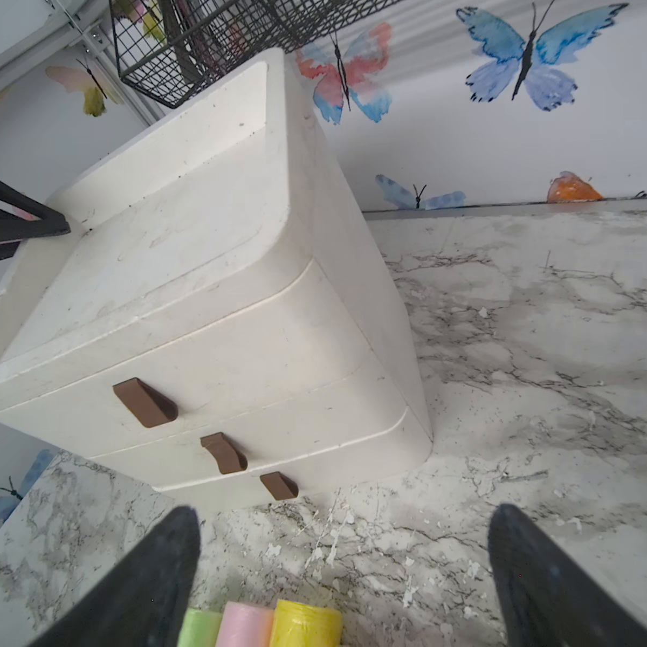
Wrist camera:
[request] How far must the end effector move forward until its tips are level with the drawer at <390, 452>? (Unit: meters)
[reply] roughly 0.162 meters
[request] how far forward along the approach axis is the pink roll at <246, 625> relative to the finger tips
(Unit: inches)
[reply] roughly 3.4 inches
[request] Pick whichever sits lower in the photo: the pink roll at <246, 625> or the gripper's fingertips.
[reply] the pink roll at <246, 625>
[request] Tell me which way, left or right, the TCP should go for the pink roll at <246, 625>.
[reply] left
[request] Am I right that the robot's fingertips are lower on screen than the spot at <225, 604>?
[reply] no
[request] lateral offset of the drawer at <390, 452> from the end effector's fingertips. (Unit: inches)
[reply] right 1.8 inches
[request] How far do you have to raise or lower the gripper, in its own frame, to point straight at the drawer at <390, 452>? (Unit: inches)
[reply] down 5.4 inches
